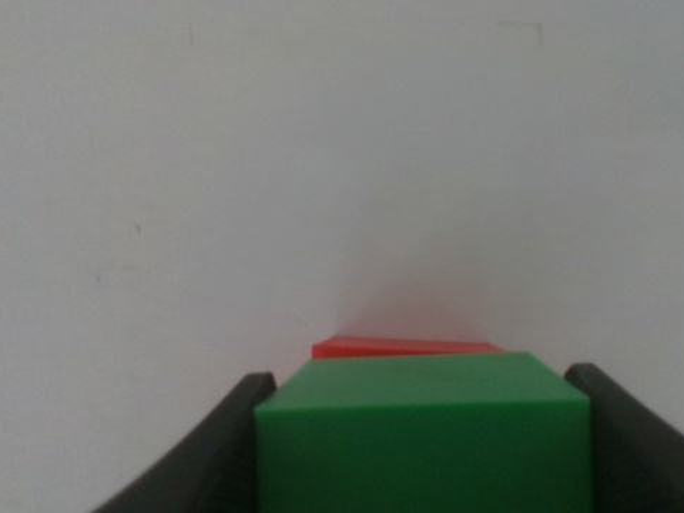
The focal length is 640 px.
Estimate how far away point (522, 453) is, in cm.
9.9
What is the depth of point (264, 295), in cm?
20.4
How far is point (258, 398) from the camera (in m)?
0.106
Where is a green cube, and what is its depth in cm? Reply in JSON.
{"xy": [399, 433], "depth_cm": 9.8}
